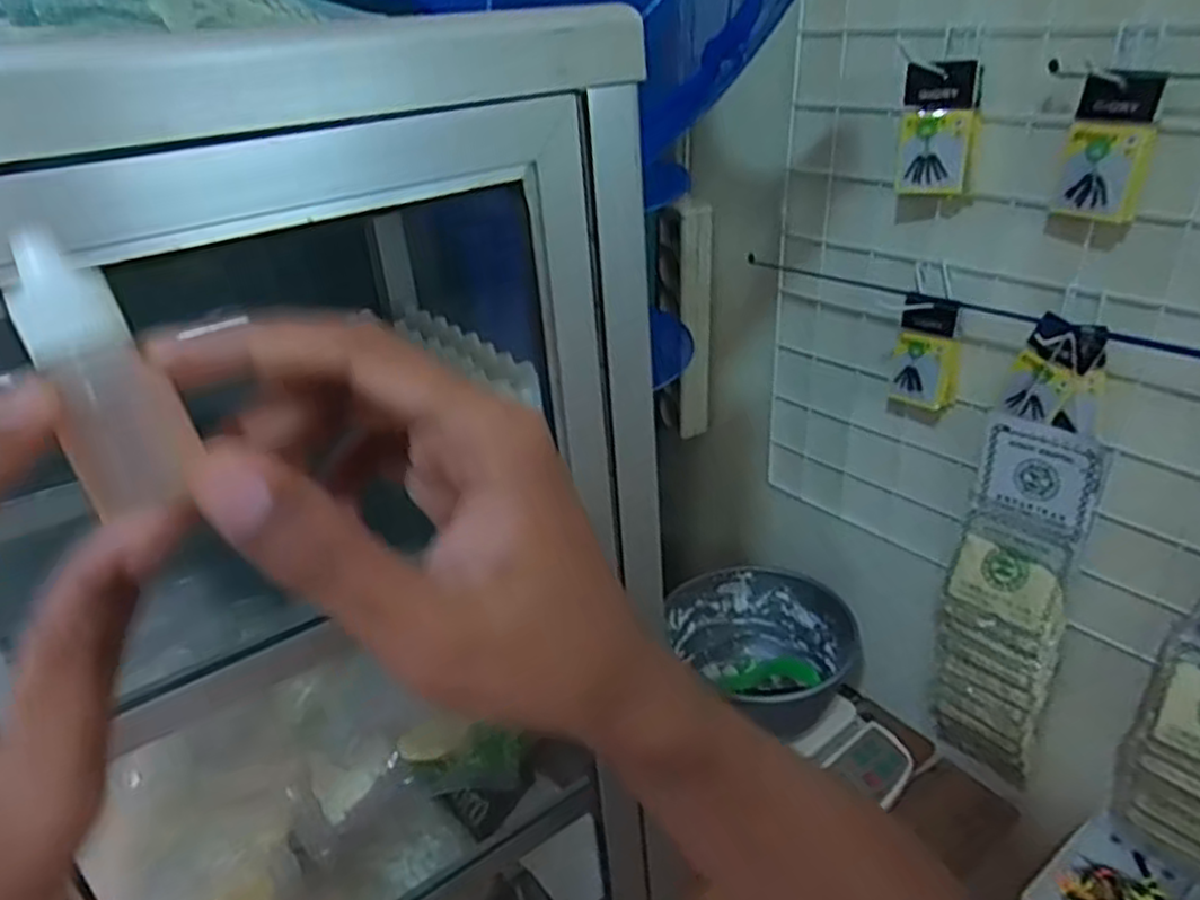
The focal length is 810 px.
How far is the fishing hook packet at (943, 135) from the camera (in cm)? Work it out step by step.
Opposite edges: (944, 60), (931, 196)
Physical size ≈ 10.6 cm
Size in the image = sqrt((944 - 931)^2 + (196 - 60)^2) = 137 px
Distance from the camera = focal length * physical size / size in the image = 810 * 10.6 / 137 = 62.7 cm
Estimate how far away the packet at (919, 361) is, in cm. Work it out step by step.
Opposite edges: (932, 299), (921, 410)
Physical size ≈ 9.9 cm
Size in the image = sqrt((932 - 921)^2 + (410 - 299)^2) = 112 px
Distance from the camera = focal length * physical size / size in the image = 810 * 9.9 / 112 = 71.6 cm
